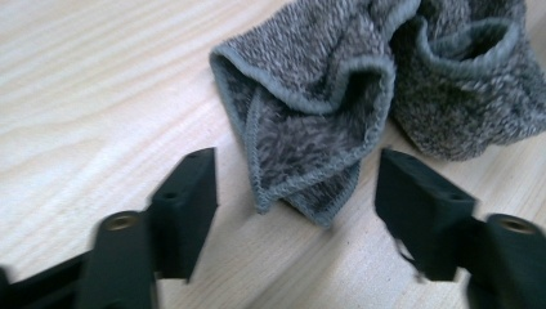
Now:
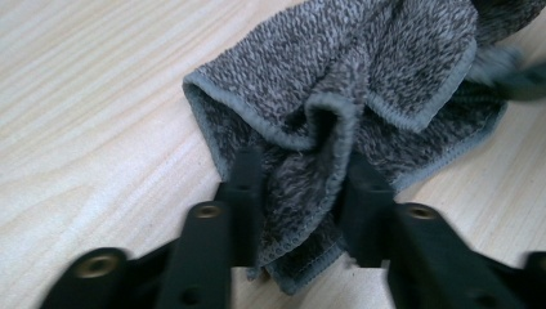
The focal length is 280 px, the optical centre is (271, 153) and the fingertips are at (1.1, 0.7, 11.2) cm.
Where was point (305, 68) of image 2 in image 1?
[319, 42]
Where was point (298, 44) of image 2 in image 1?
[317, 23]
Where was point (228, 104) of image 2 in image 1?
[256, 78]
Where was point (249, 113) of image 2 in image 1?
[274, 85]
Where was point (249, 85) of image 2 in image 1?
[275, 62]
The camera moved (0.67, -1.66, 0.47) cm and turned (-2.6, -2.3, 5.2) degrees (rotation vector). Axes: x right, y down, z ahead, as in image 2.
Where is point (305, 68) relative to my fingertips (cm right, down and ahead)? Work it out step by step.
Same point in image 1: (319, 42)
Lens distortion: small
Without the rotation = (319, 42) rotated by (2.6, 2.3, -5.2) degrees = (321, 22)
Shift in y = 22 − 68 = -46 px
Pixels from centre = 22 − 153 = -131 px
Depth = (focal length × move down − pixels from centre × move ahead) ÷ shift = (280 × (-1.66) − (-131) × 0.47) ÷ (-46) = (-464.8 − (-61.57)) ÷ (-46) = -403.23 ÷ (-46) = 8.8 cm
Right of the camera = (x − centre x) × depth ÷ focal length = (305 − 271) × 8.8 ÷ 280 = 1.1 cm
Down from the camera = (y − centre y) × depth ÷ focal length = (68 − 153) × 8.8 ÷ 280 = -2.7 cm
Offset = (right, down, depth) − fingertips = (1.1, -2.7, 8.8) − (1.1, 0.7, 11.2) = (0.0, -3.4, -2.4) cm
Would closing now pinch that exact spot? no
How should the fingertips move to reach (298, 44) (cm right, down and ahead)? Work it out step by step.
Same point in image 1: (317, 23)
Lens distortion: small
Without the rotation = (317, 23) rotated by (2.6, 2.3, -5.2) degrees = (317, 2)
Shift in y = 2 − 44 = -42 px
Pixels from centre = 2 − 153 = -151 px
Depth = (focal length × move down − pixels from centre × move ahead) ÷ shift = (280 × (-1.66) − (-151) × 0.47) ÷ (-42) = (-464.8 − (-70.97)) ÷ (-42) = -393.83 ÷ (-42) = 9.4 cm
Right of the camera = (x − centre x) × depth ÷ focal length = (298 − 271) × 9.4 ÷ 280 = 0.9 cm
Down from the camera = (y − centre y) × depth ÷ focal length = (44 − 153) × 9.4 ÷ 280 = -3.7 cm
Offset = (right, down, depth) − fingertips = (0.9, -3.7, 9.4) − (1.1, 0.7, 11.2) = (-0.2, -4.4, -1.8) cm
Would closing now pinch that exact spot? no
